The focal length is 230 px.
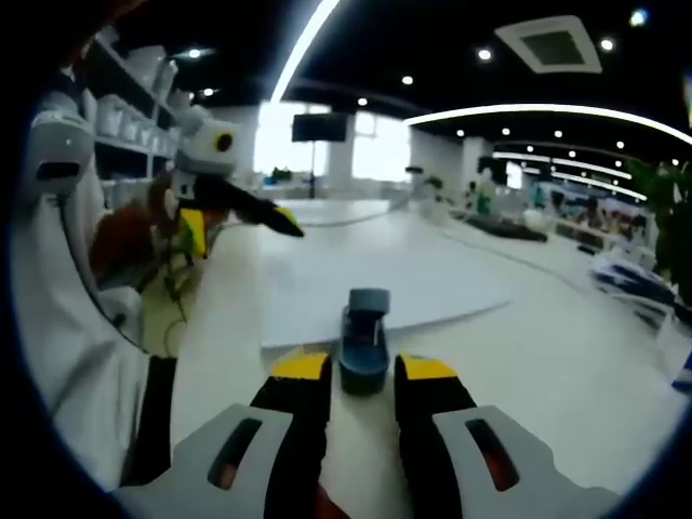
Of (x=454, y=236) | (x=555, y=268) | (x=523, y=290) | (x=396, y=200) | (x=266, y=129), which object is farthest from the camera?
(x=266, y=129)

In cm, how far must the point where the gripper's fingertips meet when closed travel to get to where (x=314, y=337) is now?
5.2

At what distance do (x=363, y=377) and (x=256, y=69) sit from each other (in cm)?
429.4

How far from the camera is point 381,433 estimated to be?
8.4cm

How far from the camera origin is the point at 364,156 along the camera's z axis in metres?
4.694

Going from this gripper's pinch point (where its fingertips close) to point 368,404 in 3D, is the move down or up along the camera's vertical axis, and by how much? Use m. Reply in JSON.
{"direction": "down", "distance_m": 0.026}

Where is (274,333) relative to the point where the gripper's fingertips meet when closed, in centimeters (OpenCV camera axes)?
(-7.4, 0.5, 2.5)

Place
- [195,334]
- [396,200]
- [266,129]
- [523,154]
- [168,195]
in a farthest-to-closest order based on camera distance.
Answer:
[523,154] → [266,129] → [396,200] → [168,195] → [195,334]

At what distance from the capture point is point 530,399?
8.9 centimetres

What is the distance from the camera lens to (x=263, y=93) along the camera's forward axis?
3.412 metres

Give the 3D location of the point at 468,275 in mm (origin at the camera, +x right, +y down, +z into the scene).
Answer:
(145, 32, 282)

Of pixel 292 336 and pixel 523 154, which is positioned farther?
pixel 523 154

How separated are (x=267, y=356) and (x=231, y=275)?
146 millimetres

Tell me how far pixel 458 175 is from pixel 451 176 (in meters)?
0.307

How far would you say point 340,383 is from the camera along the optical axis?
0.115 metres

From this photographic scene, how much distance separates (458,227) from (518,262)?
0.294 metres

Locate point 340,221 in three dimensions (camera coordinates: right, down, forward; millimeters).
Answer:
(-50, -77, 575)

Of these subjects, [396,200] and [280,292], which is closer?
[280,292]

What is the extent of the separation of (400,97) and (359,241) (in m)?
4.879

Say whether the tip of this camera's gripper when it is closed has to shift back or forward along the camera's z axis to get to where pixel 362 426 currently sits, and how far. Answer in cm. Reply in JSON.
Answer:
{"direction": "back", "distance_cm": 4.0}

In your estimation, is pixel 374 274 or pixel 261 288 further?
pixel 374 274

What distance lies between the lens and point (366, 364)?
0.106m

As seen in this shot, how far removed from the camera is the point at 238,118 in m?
3.442

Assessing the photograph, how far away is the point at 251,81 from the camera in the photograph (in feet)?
9.154

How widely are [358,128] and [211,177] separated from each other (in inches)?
197.73

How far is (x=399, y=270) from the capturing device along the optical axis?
0.285 m

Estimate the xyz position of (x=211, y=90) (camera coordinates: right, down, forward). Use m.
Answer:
(-2.706, -2.936, 2.718)
